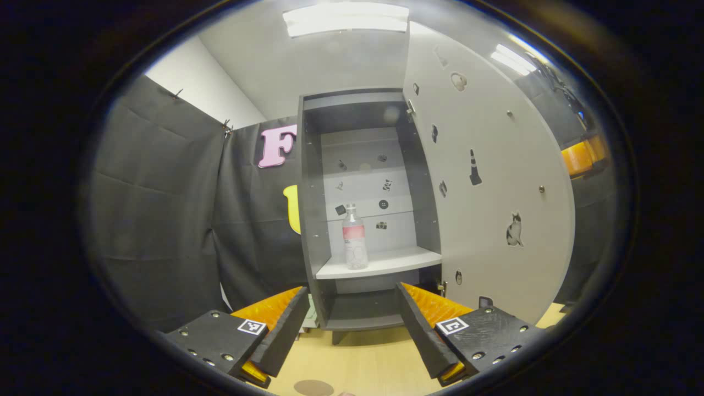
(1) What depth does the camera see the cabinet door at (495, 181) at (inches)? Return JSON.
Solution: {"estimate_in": 7.7}
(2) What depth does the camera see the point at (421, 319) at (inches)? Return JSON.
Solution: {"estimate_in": 3.1}
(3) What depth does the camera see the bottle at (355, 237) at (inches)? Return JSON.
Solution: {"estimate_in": 19.0}
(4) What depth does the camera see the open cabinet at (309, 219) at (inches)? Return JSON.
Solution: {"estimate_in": 18.9}
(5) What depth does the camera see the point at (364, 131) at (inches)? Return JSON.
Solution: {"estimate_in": 32.9}
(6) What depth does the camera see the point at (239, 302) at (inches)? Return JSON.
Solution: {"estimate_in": 32.0}
